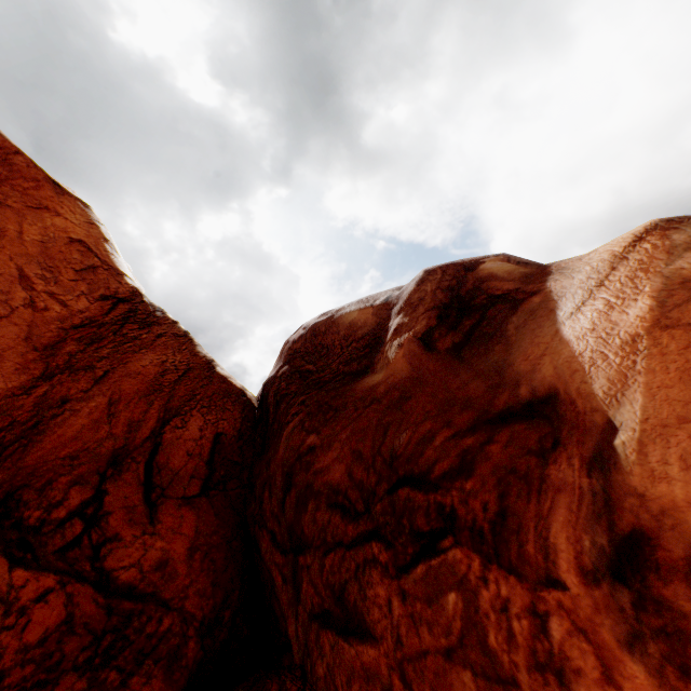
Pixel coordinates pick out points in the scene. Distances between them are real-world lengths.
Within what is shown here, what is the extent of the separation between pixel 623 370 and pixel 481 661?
12.7ft

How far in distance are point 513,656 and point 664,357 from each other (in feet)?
12.2

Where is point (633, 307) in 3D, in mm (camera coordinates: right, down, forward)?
(3650, -486, 4383)

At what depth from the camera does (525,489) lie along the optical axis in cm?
481

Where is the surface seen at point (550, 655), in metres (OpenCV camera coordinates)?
(2.15, 3.26, 3.62)

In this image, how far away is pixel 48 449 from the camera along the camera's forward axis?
7902mm

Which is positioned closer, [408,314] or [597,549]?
[597,549]

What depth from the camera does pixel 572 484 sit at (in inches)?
168

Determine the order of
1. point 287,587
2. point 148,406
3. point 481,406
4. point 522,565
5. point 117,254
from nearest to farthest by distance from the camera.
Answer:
1. point 522,565
2. point 481,406
3. point 287,587
4. point 148,406
5. point 117,254

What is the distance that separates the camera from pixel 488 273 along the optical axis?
826cm

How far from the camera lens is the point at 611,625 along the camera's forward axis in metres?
3.36

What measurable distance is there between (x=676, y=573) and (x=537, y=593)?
1366 millimetres

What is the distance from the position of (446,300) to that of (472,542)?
5.39 m

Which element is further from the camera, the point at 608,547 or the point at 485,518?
the point at 485,518

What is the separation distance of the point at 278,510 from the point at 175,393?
193 inches

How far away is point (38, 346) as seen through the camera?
9.00 metres

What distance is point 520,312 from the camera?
6875 millimetres

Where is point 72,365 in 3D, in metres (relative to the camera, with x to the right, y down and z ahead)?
(-7.28, 0.53, 9.23)

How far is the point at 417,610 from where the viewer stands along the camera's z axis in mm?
4969

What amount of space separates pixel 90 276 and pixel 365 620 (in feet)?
37.3

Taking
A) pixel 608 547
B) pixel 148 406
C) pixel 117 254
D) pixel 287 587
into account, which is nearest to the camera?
pixel 608 547

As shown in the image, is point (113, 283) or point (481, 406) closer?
point (481, 406)

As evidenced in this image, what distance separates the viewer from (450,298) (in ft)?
27.7
